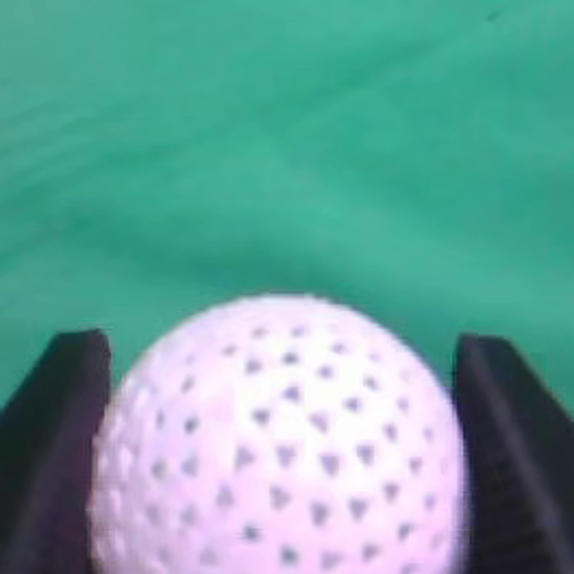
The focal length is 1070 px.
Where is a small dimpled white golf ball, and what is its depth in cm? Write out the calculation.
Location: (281, 488)
Endpoints: (92, 497), (464, 497)
Size in the image = 464 - 92 = 372 px
Physical size: about 3.5 cm
Distance from the camera = focal length * physical size / size in the image = 1070 * 3.5 / 372 = 10.1 cm
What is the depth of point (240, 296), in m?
0.225
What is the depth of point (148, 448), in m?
0.101
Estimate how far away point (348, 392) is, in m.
0.101
